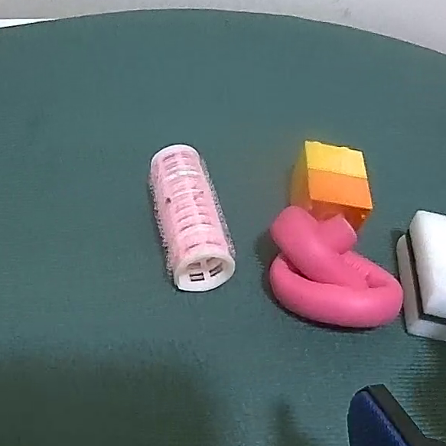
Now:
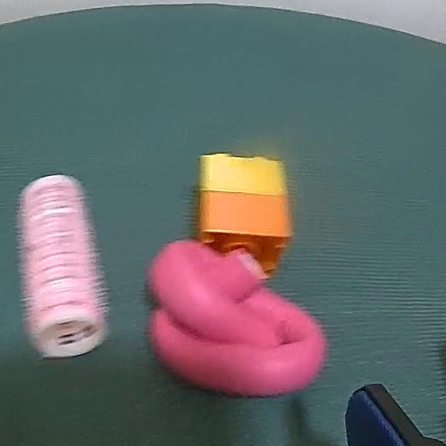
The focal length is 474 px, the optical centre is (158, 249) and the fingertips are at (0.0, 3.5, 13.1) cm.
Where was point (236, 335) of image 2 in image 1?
[339, 279]
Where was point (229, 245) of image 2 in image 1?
[324, 214]
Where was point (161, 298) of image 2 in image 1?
[279, 247]
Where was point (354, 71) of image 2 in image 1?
[408, 86]
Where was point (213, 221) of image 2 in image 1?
[314, 192]
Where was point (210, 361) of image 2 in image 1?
[320, 297]
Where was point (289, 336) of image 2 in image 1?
[376, 282]
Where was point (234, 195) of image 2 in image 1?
[328, 173]
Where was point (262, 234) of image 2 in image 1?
[352, 205]
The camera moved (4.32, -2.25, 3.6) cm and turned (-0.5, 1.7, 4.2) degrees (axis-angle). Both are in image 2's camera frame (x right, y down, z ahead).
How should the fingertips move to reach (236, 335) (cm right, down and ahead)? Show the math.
Same point in image 1: (339, 279)
Lens distortion: too large to triangulate
Estimated depth ≈ 14.8 cm
Right of the camera = (x - centre x) × depth / focal length = (236 - 158) × 14.8 / 474 = 2.4 cm
Down from the camera = (y - centre y) × depth / focal length = (335 - 249) × 14.8 / 474 = 2.7 cm
Offset = (right, down, depth) - fingertips = (2.4, 2.7, 14.8) - (0.0, 3.5, 13.1) = (2.4, -0.8, 1.7) cm
Would the fingertips close on that exact spot? no
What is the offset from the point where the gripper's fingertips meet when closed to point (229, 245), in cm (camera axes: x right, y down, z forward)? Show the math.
Same point in image 1: (324, 214)
Lens distortion: too large to triangulate
Estimated depth ≈ 17.3 cm
Right of the camera = (x - centre x) × depth / focal length = (229 - 158) × 17.3 / 474 = 2.6 cm
Down from the camera = (y - centre y) × depth / focal length = (245 - 249) × 17.3 / 474 = -0.1 cm
Offset = (right, down, depth) - fingertips = (2.6, -0.1, 17.3) - (0.0, 3.5, 13.1) = (2.6, -3.6, 4.2) cm
Would the fingertips close on that exact spot? no
